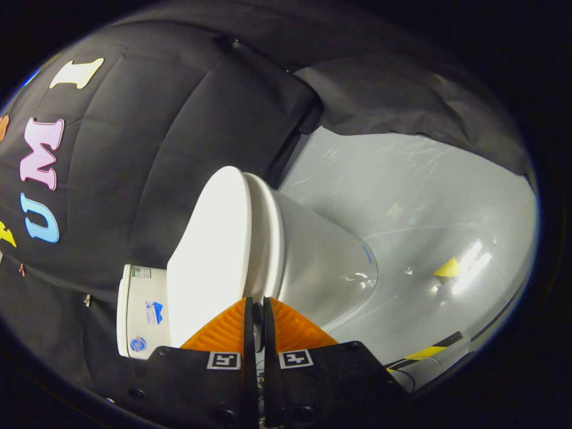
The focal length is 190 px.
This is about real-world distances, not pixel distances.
range the spot at column 206, row 131 to the spot at column 169, row 215: 49.4 cm
depth of the spot at column 271, row 131: 82.8 cm
the spot at column 169, row 215 distance to camera: 81.3 cm
dist the spot at column 122, row 206 to the spot at column 372, row 141: 108.2 cm
the spot at column 122, row 206 camera range: 64.0 cm
